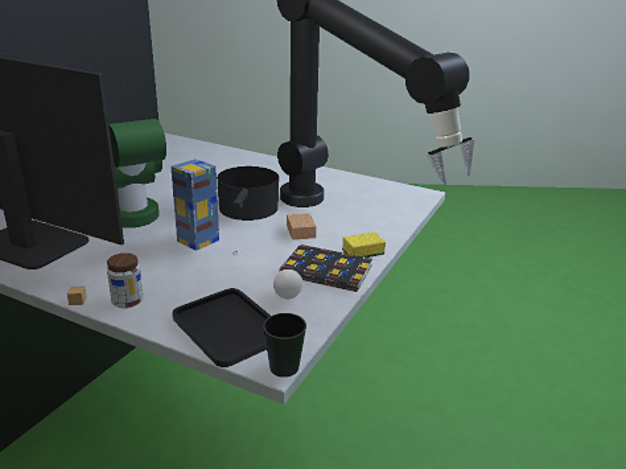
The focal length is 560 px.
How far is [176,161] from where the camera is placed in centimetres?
191.3

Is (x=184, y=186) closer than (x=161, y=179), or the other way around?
(x=184, y=186)

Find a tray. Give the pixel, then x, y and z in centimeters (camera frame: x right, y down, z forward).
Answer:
(225, 325), at (-16.9, 17.6, 109.9)

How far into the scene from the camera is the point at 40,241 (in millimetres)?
1368

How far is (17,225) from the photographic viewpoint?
1311 mm

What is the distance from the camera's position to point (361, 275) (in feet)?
4.099

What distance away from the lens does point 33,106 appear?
46.05 inches

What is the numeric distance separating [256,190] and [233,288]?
1.217ft

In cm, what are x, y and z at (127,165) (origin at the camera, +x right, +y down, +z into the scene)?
(-43.3, -16.1, 132.8)

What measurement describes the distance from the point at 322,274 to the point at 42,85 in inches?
27.10

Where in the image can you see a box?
(301, 226)

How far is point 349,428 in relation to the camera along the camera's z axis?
203.3cm

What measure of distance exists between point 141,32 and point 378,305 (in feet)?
5.219

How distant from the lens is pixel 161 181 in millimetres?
1751

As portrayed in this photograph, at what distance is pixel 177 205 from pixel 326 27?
1.847 feet

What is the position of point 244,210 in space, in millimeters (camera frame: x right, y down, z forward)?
(-182, -64, 1509)

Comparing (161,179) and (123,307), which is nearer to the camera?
(123,307)

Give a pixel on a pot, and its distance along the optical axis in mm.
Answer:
(256, 198), 1499 mm

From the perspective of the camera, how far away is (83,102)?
3.616 ft

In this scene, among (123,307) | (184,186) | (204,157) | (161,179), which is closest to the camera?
(123,307)

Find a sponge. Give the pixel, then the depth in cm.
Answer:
(363, 245), 133.8 cm
